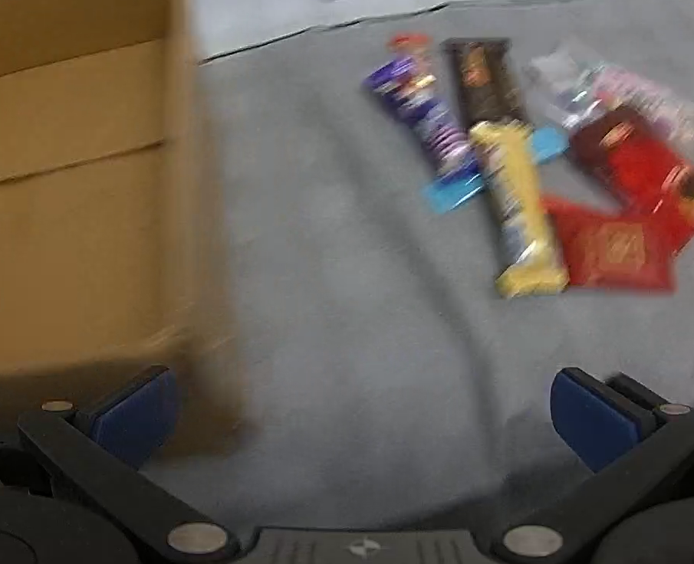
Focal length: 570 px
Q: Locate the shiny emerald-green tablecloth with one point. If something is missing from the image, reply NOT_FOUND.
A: NOT_FOUND
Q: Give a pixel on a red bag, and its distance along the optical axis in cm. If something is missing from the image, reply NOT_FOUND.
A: 653,168, 36.2 centimetres
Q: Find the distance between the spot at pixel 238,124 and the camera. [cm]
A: 42.2 centimetres.
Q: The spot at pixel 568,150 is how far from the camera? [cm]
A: 39.2 centimetres.
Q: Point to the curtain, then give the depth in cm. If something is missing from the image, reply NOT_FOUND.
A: NOT_FOUND
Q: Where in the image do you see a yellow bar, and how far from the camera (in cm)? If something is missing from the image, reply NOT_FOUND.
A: 519,214, 34.7 centimetres
